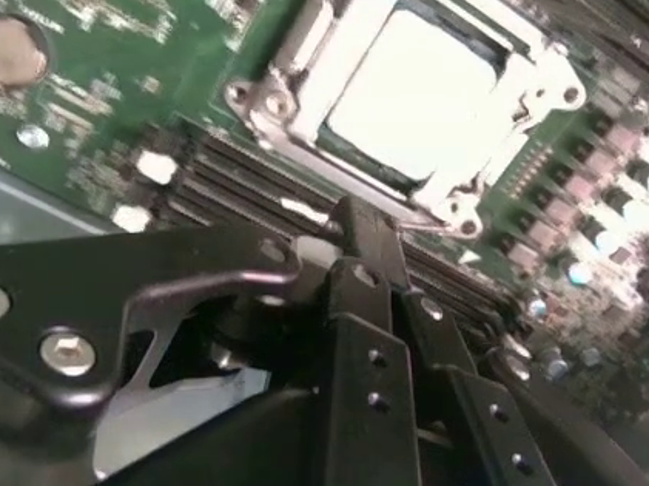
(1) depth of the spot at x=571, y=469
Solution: Close to 9.9 centimetres.
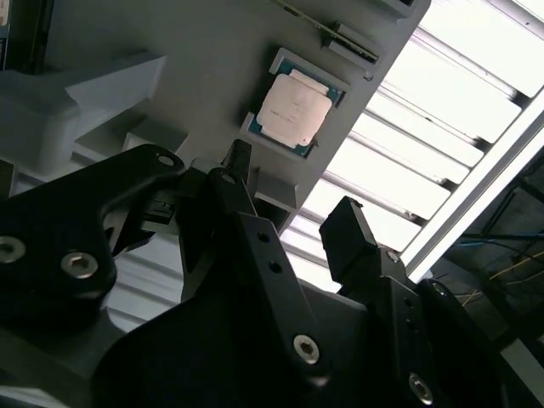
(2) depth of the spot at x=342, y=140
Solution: Close to 25.9 centimetres.
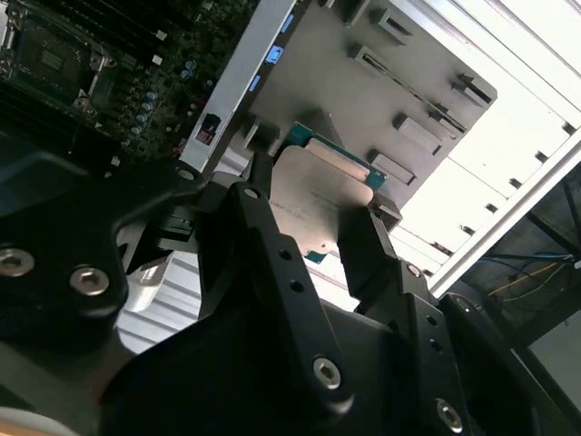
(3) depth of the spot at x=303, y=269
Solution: Close to 8.5 centimetres.
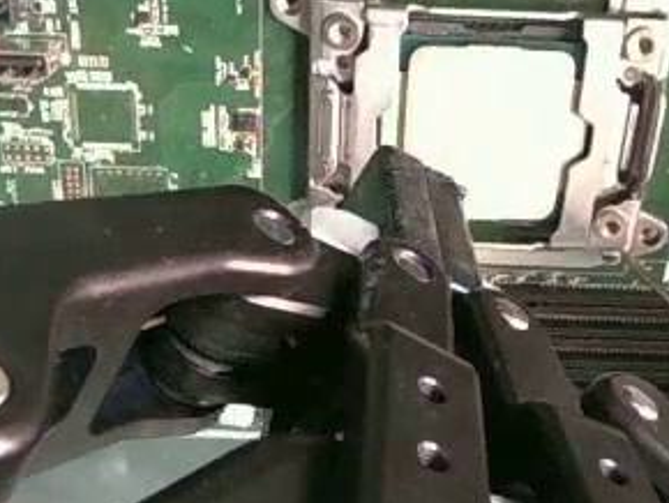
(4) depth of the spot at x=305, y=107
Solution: Close to 22.7 centimetres.
